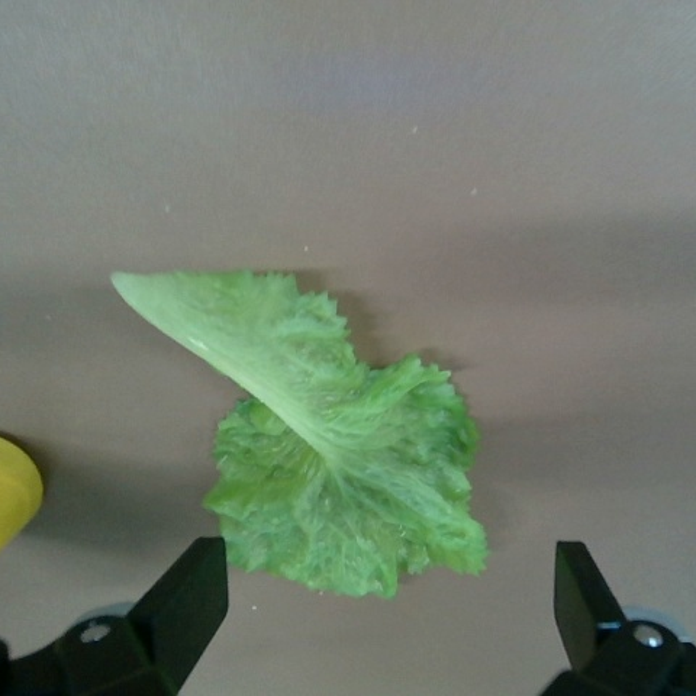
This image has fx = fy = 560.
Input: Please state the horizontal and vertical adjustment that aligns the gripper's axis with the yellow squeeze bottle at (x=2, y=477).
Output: 151 mm left; 6 mm up.
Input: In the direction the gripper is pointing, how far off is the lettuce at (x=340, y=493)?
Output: 56 mm.
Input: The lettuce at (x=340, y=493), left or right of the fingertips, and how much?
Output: 25 mm left.
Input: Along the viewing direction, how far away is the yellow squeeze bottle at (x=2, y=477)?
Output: 209 mm.
